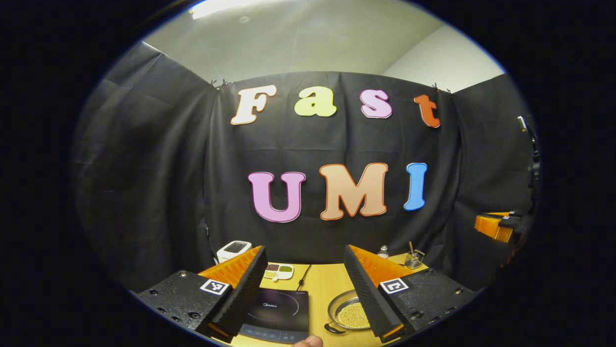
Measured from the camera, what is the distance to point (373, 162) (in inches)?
29.14

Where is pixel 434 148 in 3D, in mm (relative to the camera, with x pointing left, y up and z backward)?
(-720, 163, -682)

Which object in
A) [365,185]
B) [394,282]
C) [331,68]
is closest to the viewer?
[394,282]

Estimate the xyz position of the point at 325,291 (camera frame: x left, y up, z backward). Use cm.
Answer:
(-7.9, -57.5, -49.8)

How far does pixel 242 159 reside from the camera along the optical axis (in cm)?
83.5

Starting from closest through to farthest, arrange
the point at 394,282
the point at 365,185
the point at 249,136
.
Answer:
the point at 394,282, the point at 365,185, the point at 249,136

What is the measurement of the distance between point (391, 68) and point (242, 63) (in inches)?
79.10

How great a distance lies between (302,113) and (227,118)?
49.2 cm

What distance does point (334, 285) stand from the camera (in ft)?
1.79

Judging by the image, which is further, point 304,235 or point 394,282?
point 304,235

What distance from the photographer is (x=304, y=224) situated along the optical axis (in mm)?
779

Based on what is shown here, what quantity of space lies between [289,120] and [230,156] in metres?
0.41

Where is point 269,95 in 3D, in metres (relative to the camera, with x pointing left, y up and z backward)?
(0.232, 0.533, -0.828)

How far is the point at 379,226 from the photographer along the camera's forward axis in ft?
2.39

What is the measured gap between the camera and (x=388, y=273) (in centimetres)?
8.1

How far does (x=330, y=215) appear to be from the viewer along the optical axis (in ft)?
2.48

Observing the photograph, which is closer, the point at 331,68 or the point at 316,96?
the point at 316,96

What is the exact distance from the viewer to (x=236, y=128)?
33.43 inches

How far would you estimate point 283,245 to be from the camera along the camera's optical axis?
79.2 cm

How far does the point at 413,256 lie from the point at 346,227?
1.403 feet

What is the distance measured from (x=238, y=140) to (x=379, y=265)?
3.036ft

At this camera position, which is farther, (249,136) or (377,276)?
(249,136)

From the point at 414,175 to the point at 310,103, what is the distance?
717 millimetres
